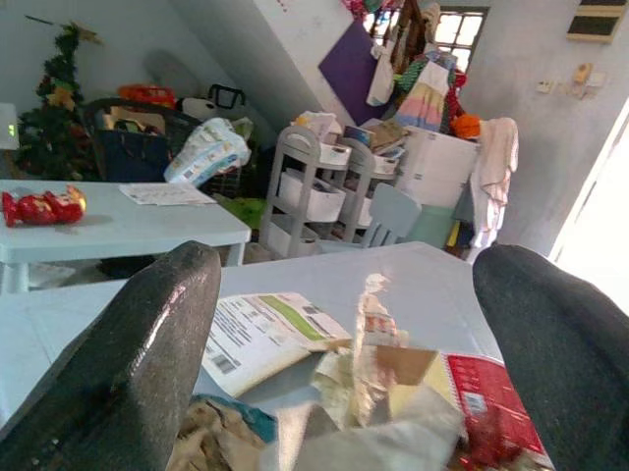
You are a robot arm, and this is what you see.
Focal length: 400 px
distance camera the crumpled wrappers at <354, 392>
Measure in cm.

It's 27.8 centimeters away.

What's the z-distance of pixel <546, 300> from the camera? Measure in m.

About 0.074 meters.

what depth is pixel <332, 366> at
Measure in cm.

31.1 centimeters from the camera.

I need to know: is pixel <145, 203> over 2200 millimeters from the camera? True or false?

False

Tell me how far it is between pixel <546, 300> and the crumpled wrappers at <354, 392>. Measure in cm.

Somewhere around 22.9 centimeters.

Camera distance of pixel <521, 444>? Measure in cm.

Roughly 26.5 centimeters from the viewpoint.

